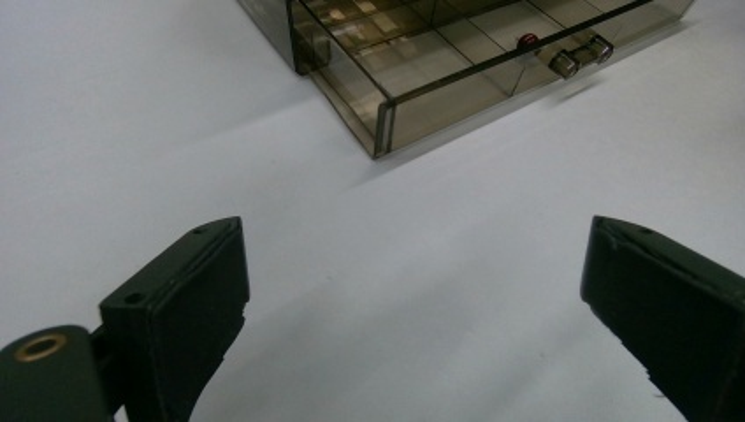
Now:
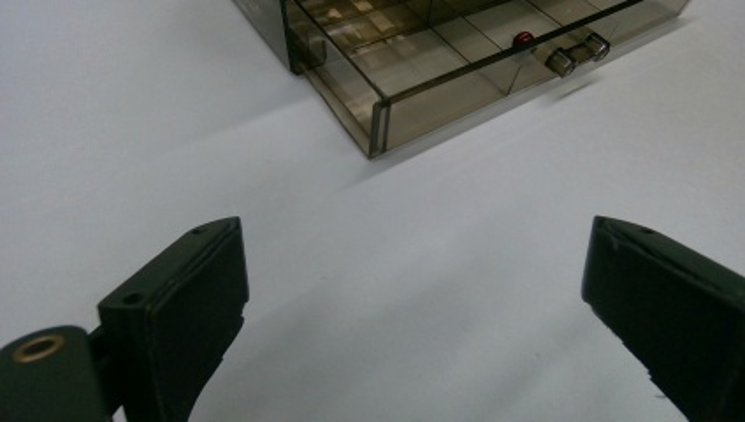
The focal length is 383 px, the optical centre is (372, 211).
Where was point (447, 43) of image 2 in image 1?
[451, 44]
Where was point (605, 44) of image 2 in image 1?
[608, 46]
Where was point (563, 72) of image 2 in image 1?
[566, 74]
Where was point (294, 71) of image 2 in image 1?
[298, 71]
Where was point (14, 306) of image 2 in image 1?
[20, 304]
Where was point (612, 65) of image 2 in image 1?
[615, 67]
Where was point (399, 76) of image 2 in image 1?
[403, 77]
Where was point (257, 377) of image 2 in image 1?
[261, 375]
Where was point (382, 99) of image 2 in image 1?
[387, 99]
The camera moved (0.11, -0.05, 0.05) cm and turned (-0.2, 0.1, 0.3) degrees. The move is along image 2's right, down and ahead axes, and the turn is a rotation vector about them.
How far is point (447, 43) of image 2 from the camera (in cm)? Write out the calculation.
In image 1: (451, 44)
Lens distortion: small
Without the rotation = (451, 44) rotated by (0.2, -0.1, -0.3) degrees = (450, 42)
Parallax in x = 450 − 447 = 3 px, too small to triangulate
Depth by eye ≈ 20.7 cm
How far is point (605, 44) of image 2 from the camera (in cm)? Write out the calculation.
In image 1: (608, 46)
Lens distortion: small
Without the rotation = (608, 46) rotated by (0.2, -0.1, -0.3) degrees = (607, 43)
Parallax in x = 607 − 605 = 2 px, too small to triangulate
Depth by eye ≈ 18.3 cm
